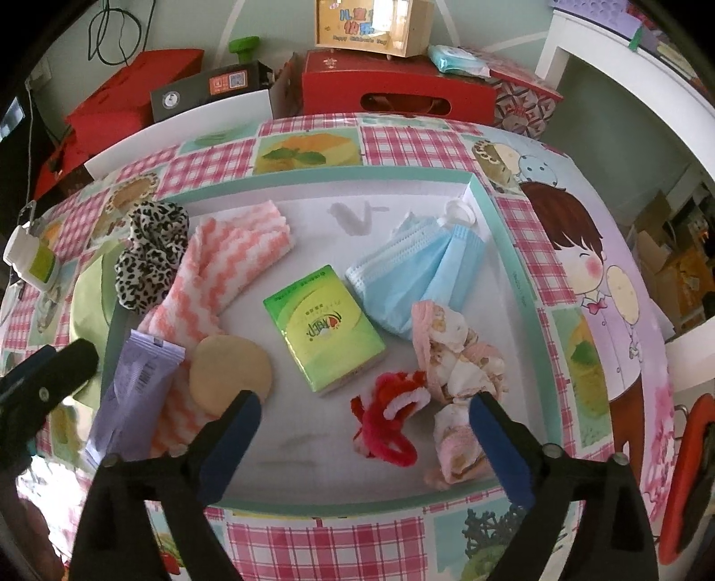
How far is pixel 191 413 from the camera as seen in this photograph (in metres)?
0.136

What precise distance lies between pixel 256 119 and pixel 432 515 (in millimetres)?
493

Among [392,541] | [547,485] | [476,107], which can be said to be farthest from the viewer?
[476,107]

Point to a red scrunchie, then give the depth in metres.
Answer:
(389, 418), 0.123 metres

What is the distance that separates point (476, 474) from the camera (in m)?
0.121

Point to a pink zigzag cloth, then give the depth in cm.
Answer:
(224, 264), 16.6 cm

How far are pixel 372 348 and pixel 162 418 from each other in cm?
14.0

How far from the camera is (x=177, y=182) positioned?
0.238m

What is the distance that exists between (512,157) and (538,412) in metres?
0.303

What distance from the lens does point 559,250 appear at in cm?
21.2

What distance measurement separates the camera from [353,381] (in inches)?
6.31

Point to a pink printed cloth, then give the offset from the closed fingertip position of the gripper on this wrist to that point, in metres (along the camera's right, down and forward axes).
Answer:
(460, 371), offset (0.047, -0.009, -0.004)

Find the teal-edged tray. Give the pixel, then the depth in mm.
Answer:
(358, 183), 212 mm

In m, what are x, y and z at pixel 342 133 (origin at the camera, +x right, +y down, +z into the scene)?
(-0.022, -0.208, 0.266)

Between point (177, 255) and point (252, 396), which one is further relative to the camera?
point (177, 255)

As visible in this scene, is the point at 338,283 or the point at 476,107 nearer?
the point at 338,283

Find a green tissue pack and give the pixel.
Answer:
(324, 329)

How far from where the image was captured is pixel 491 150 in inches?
10.73

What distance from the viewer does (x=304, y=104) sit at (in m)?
0.325

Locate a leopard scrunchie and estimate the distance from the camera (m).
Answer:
(150,255), 0.159 m

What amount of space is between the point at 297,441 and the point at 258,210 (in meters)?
0.180

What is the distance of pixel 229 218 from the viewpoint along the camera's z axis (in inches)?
8.22

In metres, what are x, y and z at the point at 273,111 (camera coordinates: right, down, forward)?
(-0.131, -0.301, 0.308)
